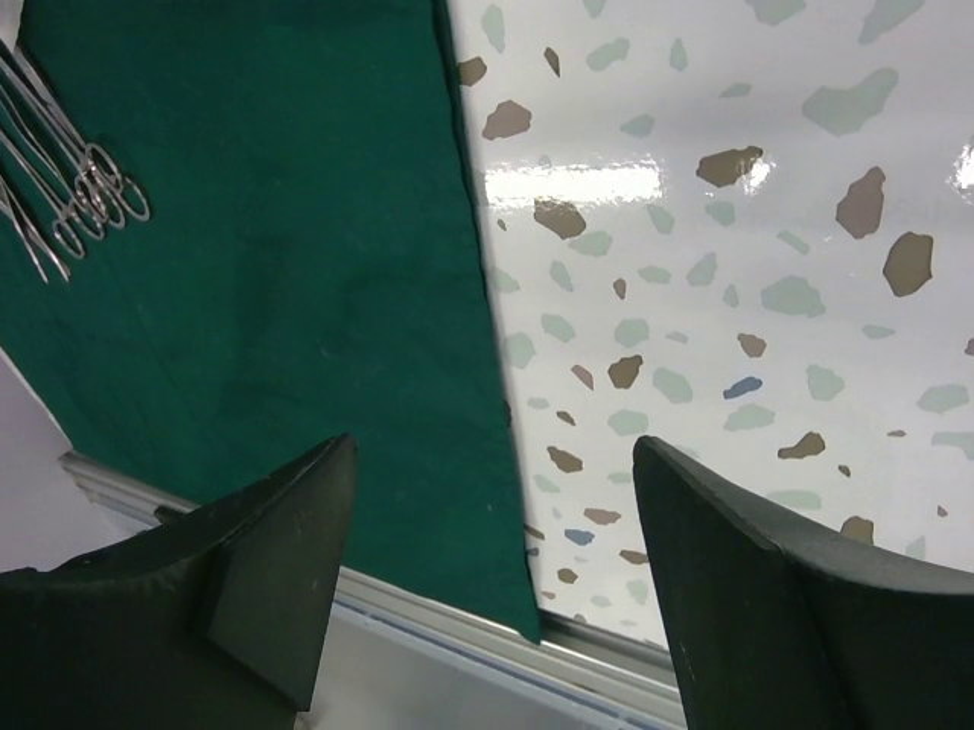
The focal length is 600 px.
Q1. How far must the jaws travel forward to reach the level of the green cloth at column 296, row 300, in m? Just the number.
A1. 0.15

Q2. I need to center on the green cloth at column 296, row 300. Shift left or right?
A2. left

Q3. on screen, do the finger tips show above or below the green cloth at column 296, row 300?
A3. below

